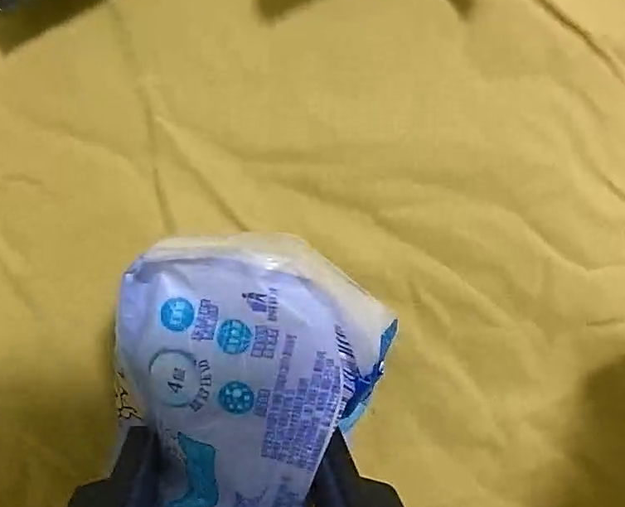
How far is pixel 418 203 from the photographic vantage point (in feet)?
0.42

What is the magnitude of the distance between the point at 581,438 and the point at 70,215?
0.16 m

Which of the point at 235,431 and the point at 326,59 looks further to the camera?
the point at 326,59

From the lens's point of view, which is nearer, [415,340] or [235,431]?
[235,431]

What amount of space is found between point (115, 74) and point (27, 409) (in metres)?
0.09

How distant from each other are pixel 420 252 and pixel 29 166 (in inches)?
4.09

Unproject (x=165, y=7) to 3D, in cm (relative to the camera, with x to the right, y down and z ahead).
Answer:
(-3.7, -6.8, 12.2)

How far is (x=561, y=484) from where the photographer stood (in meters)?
0.13

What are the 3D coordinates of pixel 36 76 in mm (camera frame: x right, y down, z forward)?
(-73, -51, 119)

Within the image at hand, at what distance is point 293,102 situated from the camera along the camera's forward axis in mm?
125

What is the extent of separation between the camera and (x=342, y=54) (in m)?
0.13

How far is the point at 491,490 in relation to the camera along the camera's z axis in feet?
0.41

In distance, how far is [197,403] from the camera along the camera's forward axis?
0.09 m

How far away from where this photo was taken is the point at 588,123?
0.447 feet

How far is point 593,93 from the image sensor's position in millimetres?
138

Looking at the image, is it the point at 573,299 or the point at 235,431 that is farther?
the point at 573,299

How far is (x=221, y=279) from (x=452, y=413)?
7.1 cm
